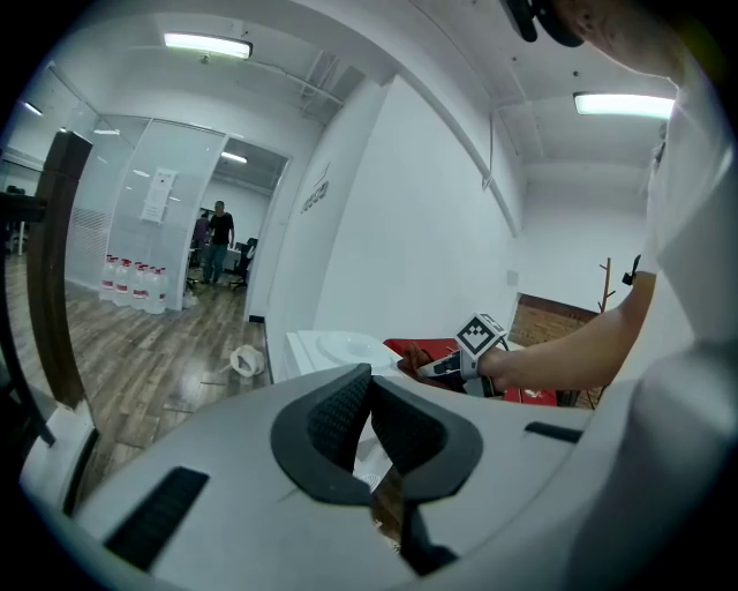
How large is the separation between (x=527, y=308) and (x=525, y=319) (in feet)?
0.469

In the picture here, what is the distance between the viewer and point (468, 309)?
1376 millimetres

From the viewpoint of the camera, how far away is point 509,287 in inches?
75.70

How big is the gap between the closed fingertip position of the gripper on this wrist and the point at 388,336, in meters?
0.795

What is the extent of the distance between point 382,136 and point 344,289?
2.225 ft

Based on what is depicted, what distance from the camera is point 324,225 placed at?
74.9 centimetres

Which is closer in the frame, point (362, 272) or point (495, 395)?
point (495, 395)

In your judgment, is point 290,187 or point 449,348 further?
point 290,187

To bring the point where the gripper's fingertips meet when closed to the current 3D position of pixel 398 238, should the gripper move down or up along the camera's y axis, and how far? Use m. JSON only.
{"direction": "up", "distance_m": 0.296}

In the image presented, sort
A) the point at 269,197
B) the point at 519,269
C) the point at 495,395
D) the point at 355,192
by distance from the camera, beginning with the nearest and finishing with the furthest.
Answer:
1. the point at 495,395
2. the point at 355,192
3. the point at 519,269
4. the point at 269,197

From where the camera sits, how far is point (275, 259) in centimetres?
215.9

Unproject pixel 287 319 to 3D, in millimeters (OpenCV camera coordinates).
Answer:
(-504, 172, 1011)

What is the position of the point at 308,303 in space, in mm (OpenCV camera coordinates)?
(-262, 50, 725)

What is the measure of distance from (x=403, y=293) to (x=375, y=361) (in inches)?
21.32

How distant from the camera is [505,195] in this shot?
1.348m

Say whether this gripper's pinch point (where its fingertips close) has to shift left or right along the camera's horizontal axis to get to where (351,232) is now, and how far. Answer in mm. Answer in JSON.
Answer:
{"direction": "left", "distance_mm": 78}

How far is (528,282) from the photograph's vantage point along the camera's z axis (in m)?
1.812

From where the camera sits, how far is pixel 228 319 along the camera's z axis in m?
1.968

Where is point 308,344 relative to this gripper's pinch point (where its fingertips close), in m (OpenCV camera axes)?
(-0.153, 0.073, 0.281)

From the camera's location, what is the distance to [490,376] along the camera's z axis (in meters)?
0.259

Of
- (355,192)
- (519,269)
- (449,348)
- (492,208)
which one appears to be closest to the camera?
(355,192)

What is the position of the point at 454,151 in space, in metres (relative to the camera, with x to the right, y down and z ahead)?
(0.551, -0.904, 0.887)

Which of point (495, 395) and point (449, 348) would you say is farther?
point (449, 348)

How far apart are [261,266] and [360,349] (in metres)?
2.231

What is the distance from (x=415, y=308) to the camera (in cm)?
95.6

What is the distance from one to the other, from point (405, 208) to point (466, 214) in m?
0.611

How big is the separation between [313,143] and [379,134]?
226.4 centimetres
